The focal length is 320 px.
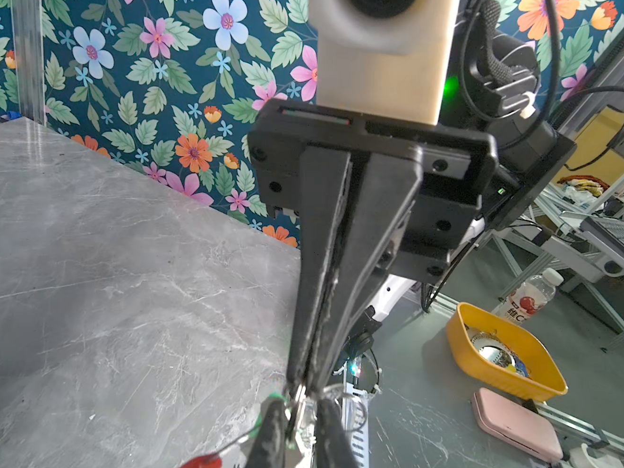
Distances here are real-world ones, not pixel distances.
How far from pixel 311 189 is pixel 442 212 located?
64 millimetres

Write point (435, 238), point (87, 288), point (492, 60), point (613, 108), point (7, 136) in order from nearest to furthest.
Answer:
point (435, 238), point (492, 60), point (87, 288), point (613, 108), point (7, 136)

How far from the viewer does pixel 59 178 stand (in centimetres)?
58.8

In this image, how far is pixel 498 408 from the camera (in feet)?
1.967

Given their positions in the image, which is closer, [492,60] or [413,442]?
[492,60]

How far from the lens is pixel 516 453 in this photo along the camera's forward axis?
579 mm

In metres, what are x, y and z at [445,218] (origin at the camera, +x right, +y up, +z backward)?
(0.060, 0.006, -0.145)

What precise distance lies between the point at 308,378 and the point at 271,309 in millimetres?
498

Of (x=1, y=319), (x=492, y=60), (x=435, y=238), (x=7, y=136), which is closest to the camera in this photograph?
(x=435, y=238)

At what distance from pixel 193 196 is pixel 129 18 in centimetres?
35.9

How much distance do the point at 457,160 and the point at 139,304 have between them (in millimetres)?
493

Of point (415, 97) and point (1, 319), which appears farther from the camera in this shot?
point (1, 319)

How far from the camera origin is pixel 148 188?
0.676m

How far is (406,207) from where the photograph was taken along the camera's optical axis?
0.378ft

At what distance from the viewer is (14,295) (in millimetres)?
411

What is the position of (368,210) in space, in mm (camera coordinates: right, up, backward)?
(20, 8, -114)

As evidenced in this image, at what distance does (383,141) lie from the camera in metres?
0.125

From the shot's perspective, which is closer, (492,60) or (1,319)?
(492,60)

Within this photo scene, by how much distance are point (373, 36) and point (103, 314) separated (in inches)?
19.64

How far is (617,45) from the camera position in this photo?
532mm

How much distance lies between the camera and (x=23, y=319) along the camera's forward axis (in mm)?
394

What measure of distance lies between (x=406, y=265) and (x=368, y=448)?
0.416 metres

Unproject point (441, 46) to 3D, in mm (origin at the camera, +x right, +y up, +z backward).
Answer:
(41, 55, -101)
